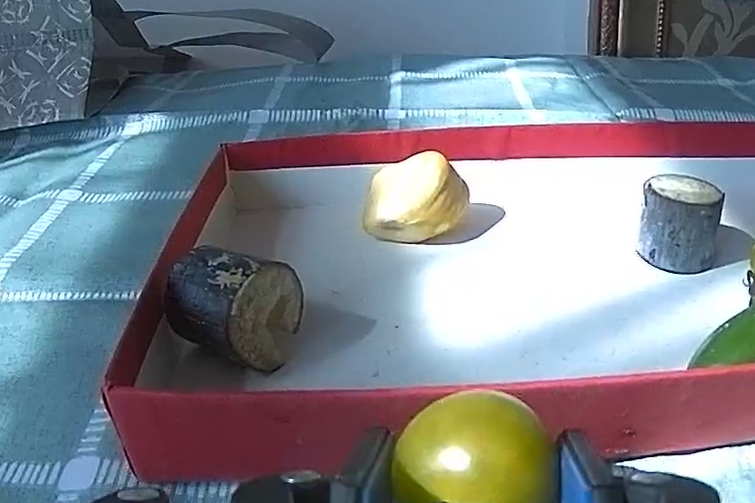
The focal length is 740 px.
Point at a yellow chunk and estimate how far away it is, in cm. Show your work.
Position in the image: (415, 198)
Opposite edges: (362, 221), (463, 181)
Apparent size = √((463 − 362)² + (221 − 181)²) = 109 px
True size ≈ 4.5 cm
Distance = focal length × true size / apparent size = 740 × 4.5 / 109 = 30.6 cm
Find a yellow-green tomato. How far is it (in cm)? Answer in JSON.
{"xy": [475, 469], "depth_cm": 12.7}
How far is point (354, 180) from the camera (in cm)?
34.3
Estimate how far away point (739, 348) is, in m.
0.20
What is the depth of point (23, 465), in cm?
19.0
